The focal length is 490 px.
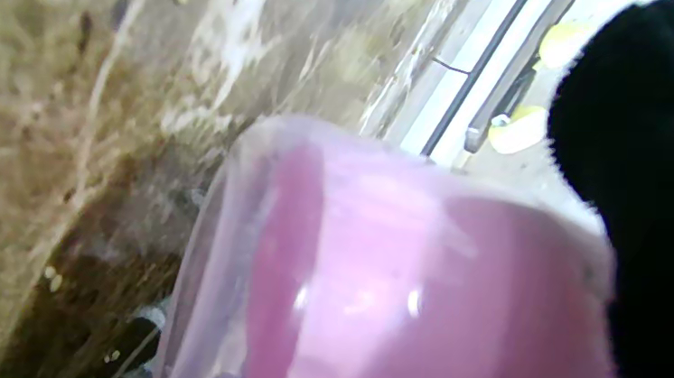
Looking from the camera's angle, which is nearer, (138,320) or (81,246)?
(81,246)

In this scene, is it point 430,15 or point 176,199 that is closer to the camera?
point 176,199

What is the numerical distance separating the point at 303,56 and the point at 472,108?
34.4 centimetres

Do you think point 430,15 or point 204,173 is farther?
point 430,15

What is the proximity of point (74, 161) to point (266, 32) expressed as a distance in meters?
0.05

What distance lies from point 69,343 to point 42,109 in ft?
0.18

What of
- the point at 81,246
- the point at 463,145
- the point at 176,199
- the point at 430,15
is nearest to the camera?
the point at 81,246

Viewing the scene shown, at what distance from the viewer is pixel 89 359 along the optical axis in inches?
3.93

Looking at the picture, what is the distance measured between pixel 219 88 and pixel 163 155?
0.02 metres

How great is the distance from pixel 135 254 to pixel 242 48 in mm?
47

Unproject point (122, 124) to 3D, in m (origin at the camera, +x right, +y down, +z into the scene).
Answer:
(-0.034, -0.010, 0.073)

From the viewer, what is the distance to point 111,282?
0.306ft

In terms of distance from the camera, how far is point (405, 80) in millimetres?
292

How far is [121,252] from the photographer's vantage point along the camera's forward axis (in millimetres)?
91

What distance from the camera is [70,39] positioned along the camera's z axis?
0.186 ft

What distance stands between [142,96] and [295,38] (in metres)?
0.05

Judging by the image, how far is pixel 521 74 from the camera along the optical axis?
1.475 feet

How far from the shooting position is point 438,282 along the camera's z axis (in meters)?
0.08

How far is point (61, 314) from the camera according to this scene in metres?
0.08

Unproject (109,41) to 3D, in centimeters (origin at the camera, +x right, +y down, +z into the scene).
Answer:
(-3.0, -2.0, 6.3)

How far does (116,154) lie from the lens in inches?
2.97

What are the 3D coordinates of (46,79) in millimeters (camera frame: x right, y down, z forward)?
(-35, -14, 56)

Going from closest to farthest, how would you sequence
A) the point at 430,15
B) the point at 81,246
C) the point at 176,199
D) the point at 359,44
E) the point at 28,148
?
1. the point at 28,148
2. the point at 81,246
3. the point at 176,199
4. the point at 359,44
5. the point at 430,15
